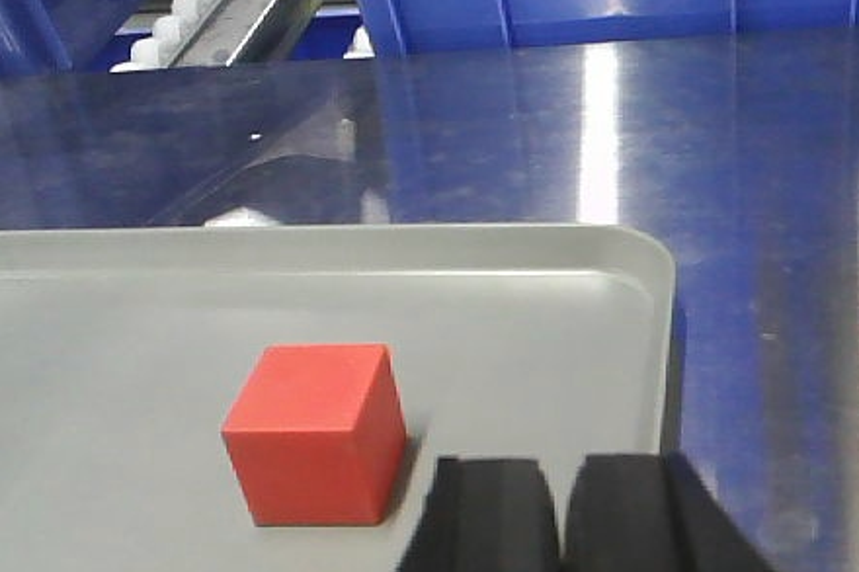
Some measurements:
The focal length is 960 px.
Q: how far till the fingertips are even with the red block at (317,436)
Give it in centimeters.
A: 11.2 cm
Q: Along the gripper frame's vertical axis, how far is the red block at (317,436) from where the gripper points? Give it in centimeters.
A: down: 6.0 cm
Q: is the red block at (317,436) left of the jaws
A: yes
